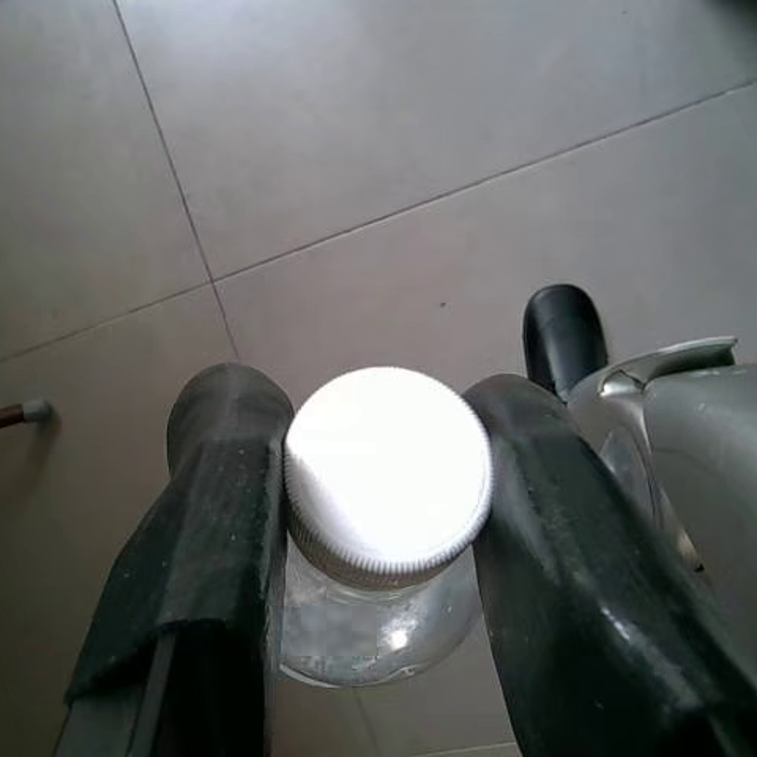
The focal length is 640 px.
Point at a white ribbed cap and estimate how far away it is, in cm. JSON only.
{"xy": [387, 450], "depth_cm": 8.1}
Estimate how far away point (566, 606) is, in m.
0.059
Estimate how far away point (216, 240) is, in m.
0.682
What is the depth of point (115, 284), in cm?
71.6
